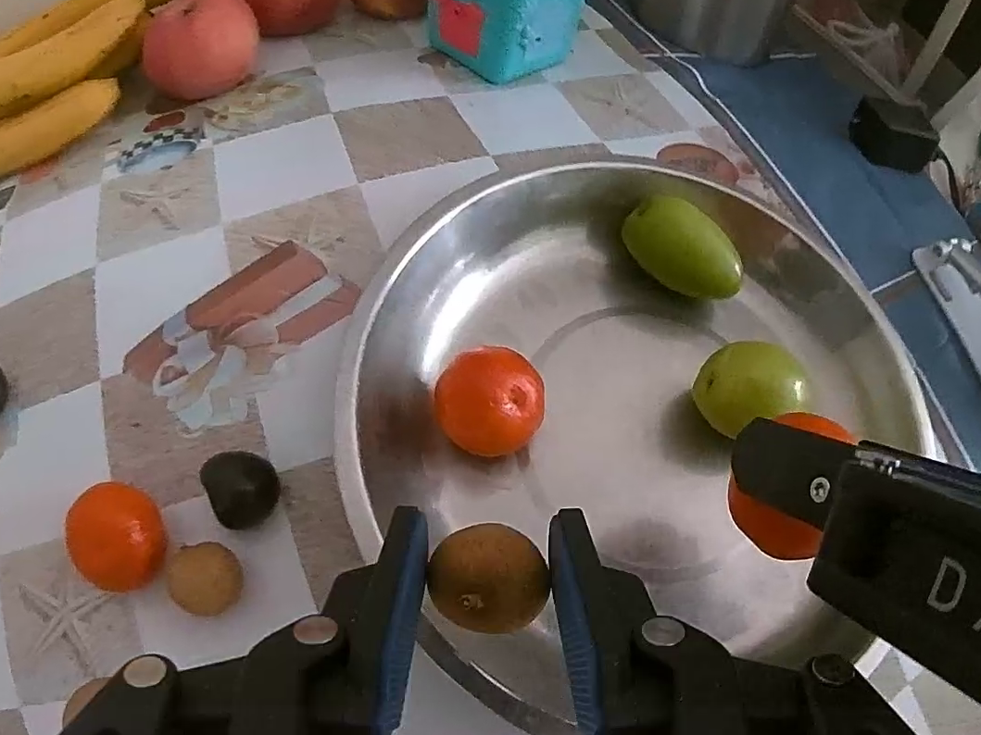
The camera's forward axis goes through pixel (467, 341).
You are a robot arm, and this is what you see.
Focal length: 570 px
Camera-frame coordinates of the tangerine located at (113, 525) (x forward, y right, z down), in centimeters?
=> (14.8, -11.6, 4.8)
